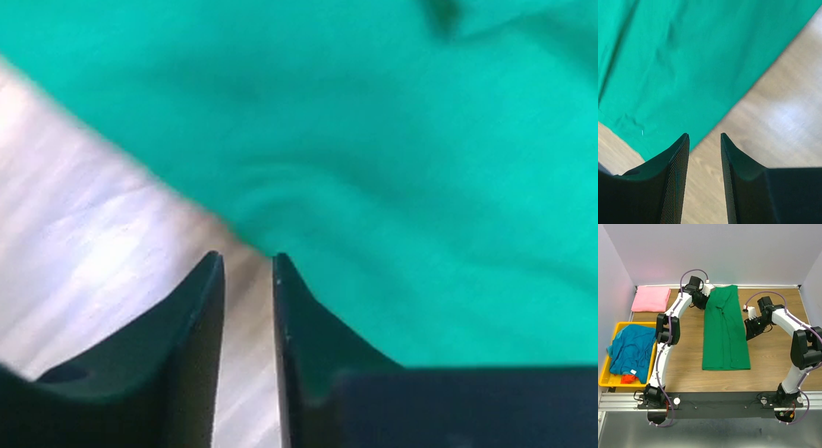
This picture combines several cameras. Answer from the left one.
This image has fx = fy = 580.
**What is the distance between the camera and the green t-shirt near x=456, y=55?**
around 146mm

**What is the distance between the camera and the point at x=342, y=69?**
around 144mm

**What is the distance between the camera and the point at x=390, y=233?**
around 156mm

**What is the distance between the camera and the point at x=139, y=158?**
around 146mm

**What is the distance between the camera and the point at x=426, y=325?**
around 165mm

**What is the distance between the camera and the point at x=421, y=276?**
around 160mm

